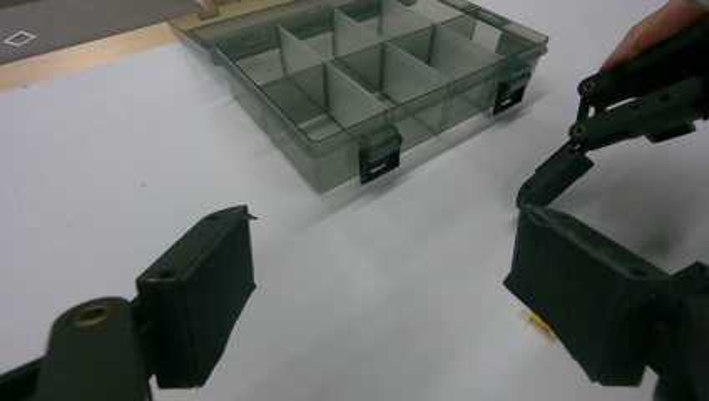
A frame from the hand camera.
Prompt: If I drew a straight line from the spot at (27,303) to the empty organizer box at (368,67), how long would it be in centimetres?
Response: 23.2

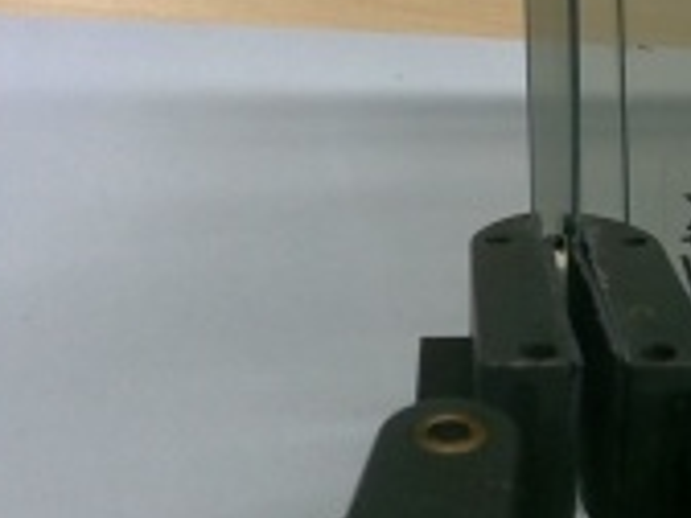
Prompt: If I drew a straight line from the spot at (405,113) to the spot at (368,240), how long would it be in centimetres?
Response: 3.4

